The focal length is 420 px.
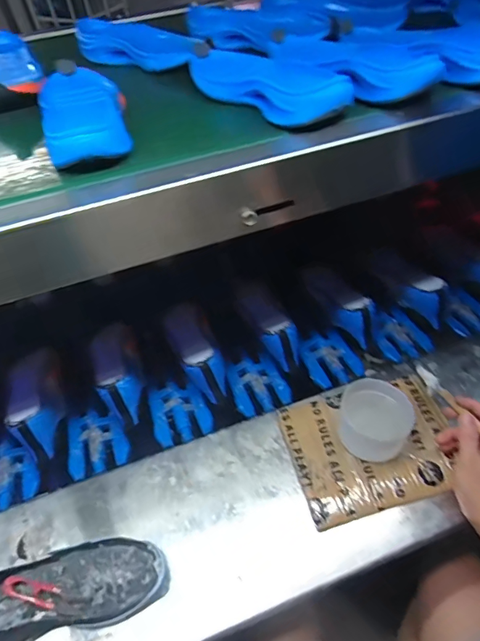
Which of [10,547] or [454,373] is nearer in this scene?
[10,547]

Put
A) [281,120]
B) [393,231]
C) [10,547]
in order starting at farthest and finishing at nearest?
[393,231] > [10,547] > [281,120]

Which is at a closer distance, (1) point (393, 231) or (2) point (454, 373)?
(2) point (454, 373)

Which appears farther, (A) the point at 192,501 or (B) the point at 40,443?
(B) the point at 40,443

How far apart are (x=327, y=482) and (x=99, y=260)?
2.251 feet

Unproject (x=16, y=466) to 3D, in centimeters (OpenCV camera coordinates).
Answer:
(-35.7, 23.4, 67.2)

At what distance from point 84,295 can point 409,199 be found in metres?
0.721

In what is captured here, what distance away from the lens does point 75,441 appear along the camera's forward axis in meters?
0.701

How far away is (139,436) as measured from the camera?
2.253ft

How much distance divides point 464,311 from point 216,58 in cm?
64.6

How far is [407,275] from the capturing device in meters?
0.812

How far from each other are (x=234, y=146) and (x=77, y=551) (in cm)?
52.3

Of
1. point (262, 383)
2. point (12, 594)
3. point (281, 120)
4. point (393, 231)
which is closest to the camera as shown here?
point (281, 120)

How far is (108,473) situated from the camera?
0.608 metres

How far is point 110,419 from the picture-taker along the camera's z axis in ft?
2.385

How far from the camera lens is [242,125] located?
1.576 feet

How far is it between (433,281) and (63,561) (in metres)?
0.746

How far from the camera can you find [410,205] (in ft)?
2.646

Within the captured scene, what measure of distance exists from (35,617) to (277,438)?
364mm

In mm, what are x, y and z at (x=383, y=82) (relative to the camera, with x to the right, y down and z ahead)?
(156, -259, 457)

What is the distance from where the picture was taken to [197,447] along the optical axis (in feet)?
2.070

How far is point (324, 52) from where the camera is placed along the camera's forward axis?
58.0cm

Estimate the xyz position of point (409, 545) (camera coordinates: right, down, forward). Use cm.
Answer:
(21.7, 28.8, 53.7)
